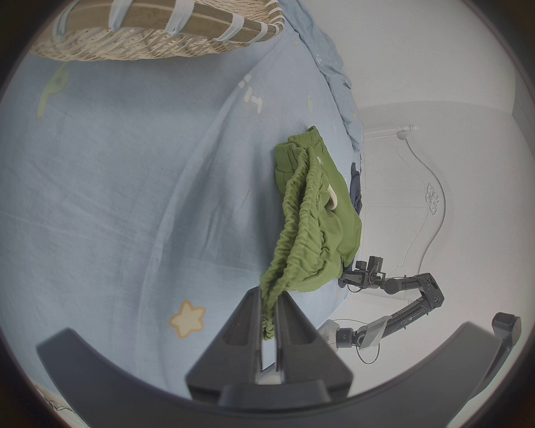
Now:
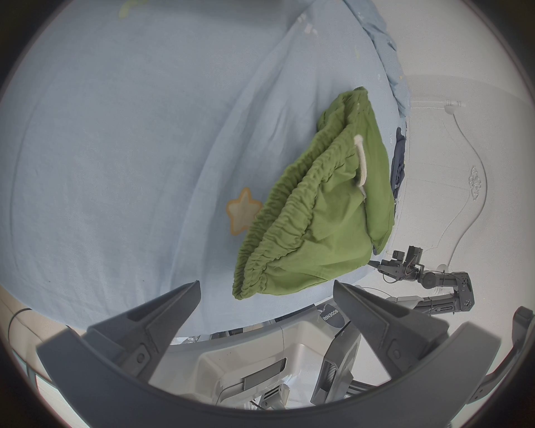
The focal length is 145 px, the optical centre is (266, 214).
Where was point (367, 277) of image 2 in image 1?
[338, 305]
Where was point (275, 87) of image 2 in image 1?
[205, 186]
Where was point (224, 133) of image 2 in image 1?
[153, 262]
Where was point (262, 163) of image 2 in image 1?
[198, 274]
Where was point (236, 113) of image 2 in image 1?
[162, 236]
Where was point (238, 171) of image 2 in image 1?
[175, 291]
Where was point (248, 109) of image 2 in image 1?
[174, 226]
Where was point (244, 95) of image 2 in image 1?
[168, 212]
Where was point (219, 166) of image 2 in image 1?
[154, 293]
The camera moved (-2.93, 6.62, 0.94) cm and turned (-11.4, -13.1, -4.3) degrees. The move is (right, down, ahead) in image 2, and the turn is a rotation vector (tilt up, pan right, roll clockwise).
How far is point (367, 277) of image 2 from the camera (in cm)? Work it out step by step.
Match in image 1: (338, 305)
Lens distortion: too large to triangulate
Depth by eye ≈ 68.4 cm
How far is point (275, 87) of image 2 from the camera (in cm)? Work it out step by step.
Match in image 1: (205, 186)
Lens distortion: too large to triangulate
Depth by eye ≈ 10.4 cm
